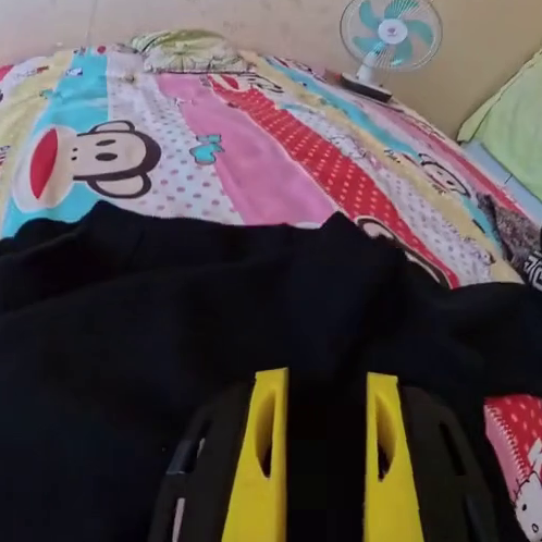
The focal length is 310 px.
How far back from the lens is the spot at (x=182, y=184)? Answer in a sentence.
The z-distance from the camera to the spot at (x=182, y=184) is 34 centimeters.
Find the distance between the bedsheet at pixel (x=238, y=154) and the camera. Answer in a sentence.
Along the camera's viewing axis, the bedsheet at pixel (x=238, y=154) is 42 centimeters out.
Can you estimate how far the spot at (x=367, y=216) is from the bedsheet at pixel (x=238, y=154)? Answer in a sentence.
The estimated distance from the spot at (x=367, y=216) to the bedsheet at pixel (x=238, y=154) is 19 centimeters.
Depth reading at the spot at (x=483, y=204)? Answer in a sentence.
The spot at (x=483, y=204) is at a depth of 62 centimeters.
